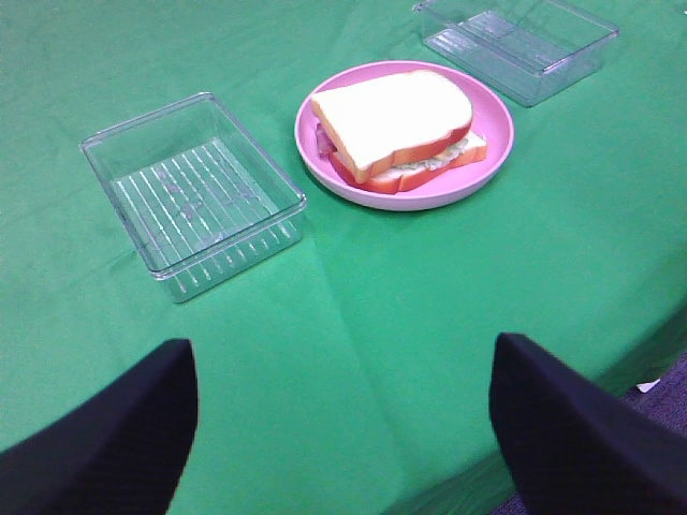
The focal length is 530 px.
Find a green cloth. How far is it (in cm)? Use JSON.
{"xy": [345, 351], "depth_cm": 39.2}
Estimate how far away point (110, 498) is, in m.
0.079
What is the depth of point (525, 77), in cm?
56.2
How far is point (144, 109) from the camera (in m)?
0.596
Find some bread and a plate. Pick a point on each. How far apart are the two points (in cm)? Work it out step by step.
Bread: at (392, 120), depth ≈ 49.1 cm
Plate: at (492, 122), depth ≈ 53.0 cm
Difference across the image ≈ 10.3 cm
Depth difference = 53.0 - 49.1 = 3.9 cm
Total distance = √(difference across the image² + depth difference²) = √(10.3² + 3.9²) = 11.0 cm
